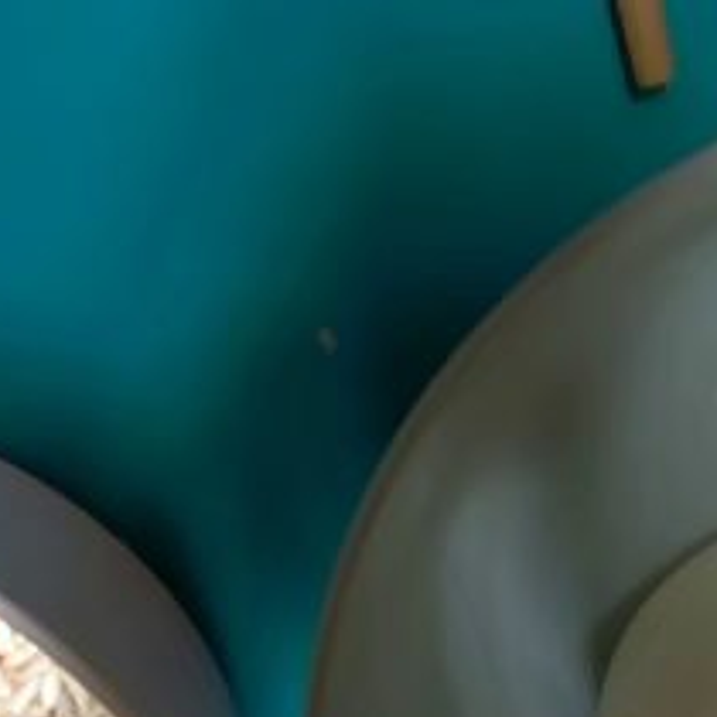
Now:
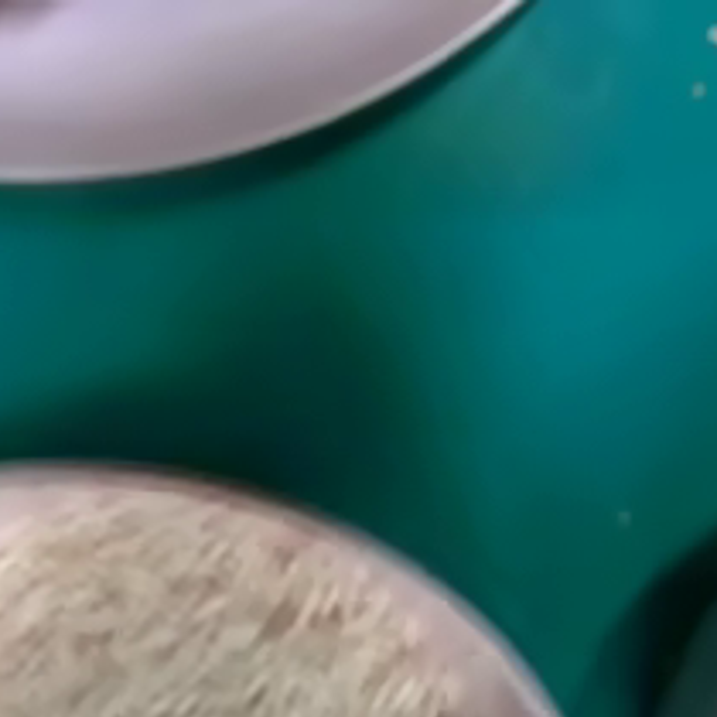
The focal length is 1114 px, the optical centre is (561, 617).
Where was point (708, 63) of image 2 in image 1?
out of view
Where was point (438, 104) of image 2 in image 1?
out of view
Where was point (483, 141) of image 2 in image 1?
out of view
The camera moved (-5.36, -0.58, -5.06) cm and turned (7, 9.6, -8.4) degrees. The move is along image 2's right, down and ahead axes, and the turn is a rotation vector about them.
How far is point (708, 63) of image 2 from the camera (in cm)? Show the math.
In image 1: out of view, so can't triangulate
Estimated depth ≈ 15.7 cm
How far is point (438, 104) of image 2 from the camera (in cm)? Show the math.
In image 1: out of view, so can't triangulate
Estimated depth ≈ 15.3 cm
